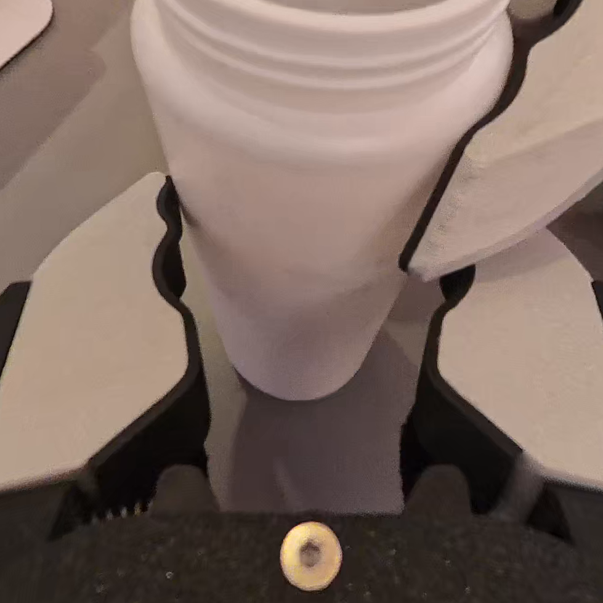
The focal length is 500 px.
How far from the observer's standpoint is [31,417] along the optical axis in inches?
2.82

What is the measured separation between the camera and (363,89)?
2.63 inches

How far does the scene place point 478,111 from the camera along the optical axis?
7.8 cm

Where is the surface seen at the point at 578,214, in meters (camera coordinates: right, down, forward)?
(0.162, -0.054, 0.277)

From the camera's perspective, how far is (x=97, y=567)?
0.179 ft

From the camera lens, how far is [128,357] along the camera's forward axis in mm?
78

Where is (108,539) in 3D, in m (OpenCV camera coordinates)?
(-0.019, 0.023, 0.056)

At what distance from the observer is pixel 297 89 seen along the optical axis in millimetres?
67

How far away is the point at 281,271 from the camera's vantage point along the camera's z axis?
4.42 inches

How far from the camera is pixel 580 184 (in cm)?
7.7

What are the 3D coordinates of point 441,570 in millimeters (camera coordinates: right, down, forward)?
(14, 25, 53)

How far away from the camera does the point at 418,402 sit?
0.260 feet
